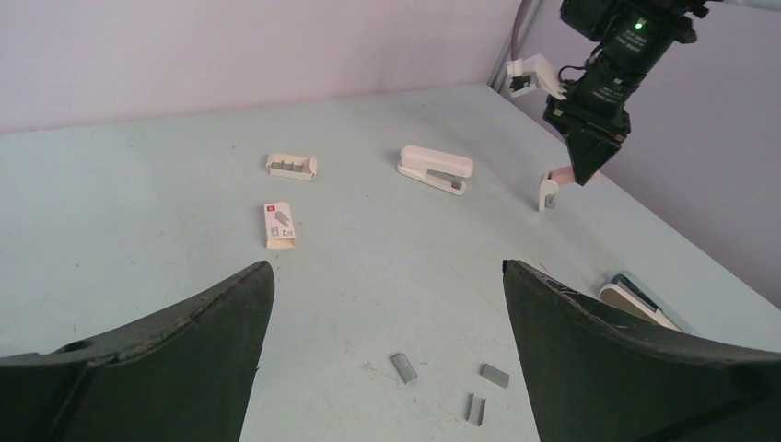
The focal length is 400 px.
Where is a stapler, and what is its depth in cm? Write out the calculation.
Position in the image: (429, 166)
Edges: (401, 156), (465, 177)
Apparent size = √((465 - 401)² + (177 - 156)²) = 67 px
True size ≈ 9.7 cm
Depth = focal length · true size / apparent size = 400 · 9.7 / 67 = 57.9 cm
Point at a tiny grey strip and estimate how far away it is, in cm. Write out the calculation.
Position in the image: (400, 359)
Edges: (396, 353), (411, 380)
Apparent size = √((411 - 396)² + (380 - 353)²) = 31 px
True size ≈ 2.7 cm
Depth = focal length · true size / apparent size = 400 · 2.7 / 31 = 34.8 cm
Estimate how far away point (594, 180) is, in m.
0.719
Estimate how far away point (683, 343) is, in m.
0.071
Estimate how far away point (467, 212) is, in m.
0.564
